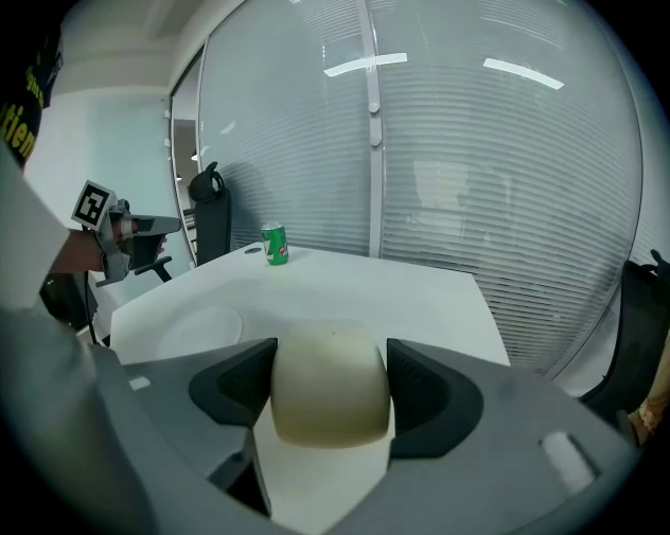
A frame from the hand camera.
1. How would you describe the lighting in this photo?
Bright, cool indoor lighting
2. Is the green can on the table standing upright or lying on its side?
The green can is standing upright.
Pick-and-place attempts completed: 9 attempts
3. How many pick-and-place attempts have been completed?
9 attempts have been completed.
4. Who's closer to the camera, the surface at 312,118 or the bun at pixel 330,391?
the bun at pixel 330,391
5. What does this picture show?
A gripper holds a smooth, cream-coloured object above a white table in an office-like room with glass partitions and black chairs.
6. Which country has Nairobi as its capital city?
Nairobi is the capital of Kenya.
